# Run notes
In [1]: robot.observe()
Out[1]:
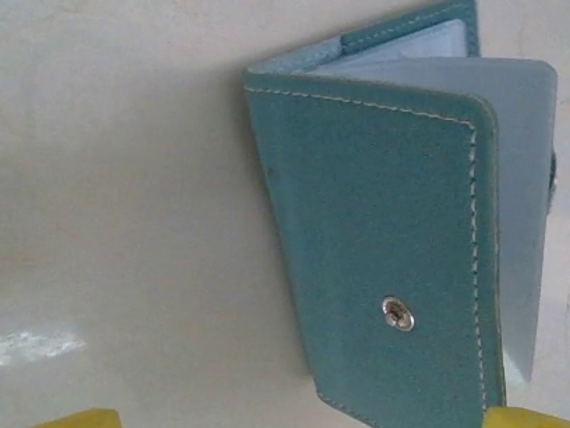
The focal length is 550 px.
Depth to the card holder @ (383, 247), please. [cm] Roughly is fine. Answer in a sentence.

The card holder @ (383, 247) sits 12 centimeters from the camera.

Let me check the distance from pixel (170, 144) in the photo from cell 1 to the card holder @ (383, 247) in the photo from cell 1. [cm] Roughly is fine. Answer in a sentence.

The segment joining pixel (170, 144) in the photo from cell 1 and the card holder @ (383, 247) in the photo from cell 1 has a length of 6 centimeters.

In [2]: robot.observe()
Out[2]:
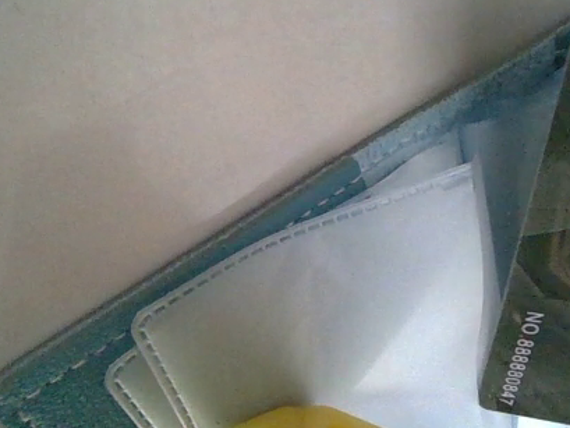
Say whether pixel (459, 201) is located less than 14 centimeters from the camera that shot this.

yes

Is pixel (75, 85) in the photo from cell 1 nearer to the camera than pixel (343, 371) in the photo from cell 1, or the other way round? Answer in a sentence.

For pixel (343, 371) in the photo from cell 1 versus pixel (75, 85) in the photo from cell 1, closer to the camera is pixel (75, 85) in the photo from cell 1.

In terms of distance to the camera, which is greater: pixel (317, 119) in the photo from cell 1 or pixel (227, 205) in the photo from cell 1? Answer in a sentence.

Out of pixel (317, 119) in the photo from cell 1 and pixel (227, 205) in the photo from cell 1, the one further from the camera is pixel (227, 205) in the photo from cell 1.

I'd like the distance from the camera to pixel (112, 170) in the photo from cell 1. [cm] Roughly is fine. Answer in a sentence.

From where the picture was taken, pixel (112, 170) in the photo from cell 1 is about 13 centimeters away.

